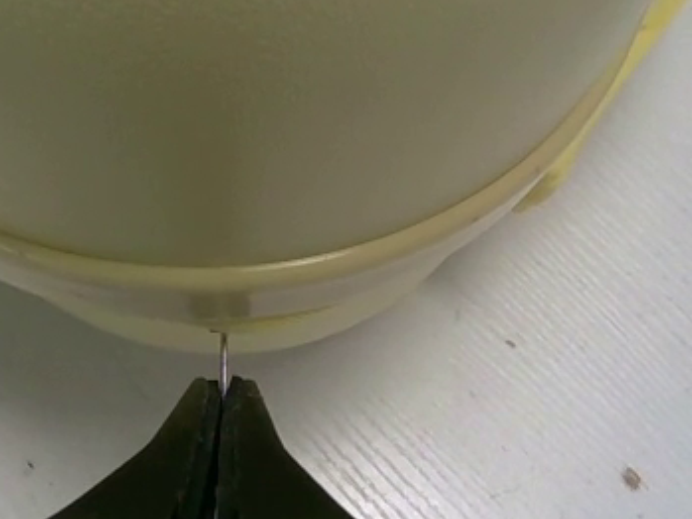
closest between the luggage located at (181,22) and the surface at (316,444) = The luggage located at (181,22).
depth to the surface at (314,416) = 24.1cm.
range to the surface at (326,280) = 12.5cm.
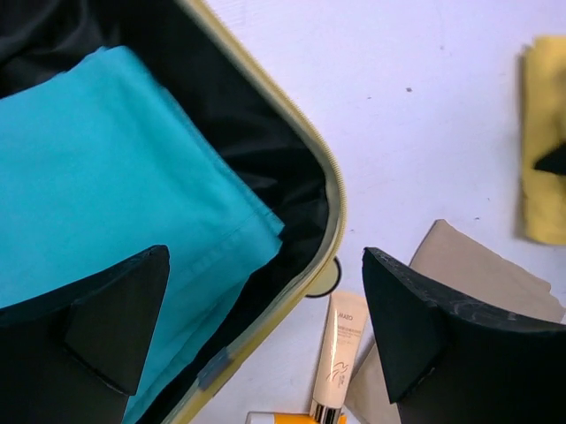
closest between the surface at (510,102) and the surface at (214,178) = The surface at (214,178).
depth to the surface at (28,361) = 6.8cm.
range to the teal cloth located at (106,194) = 28.6cm.
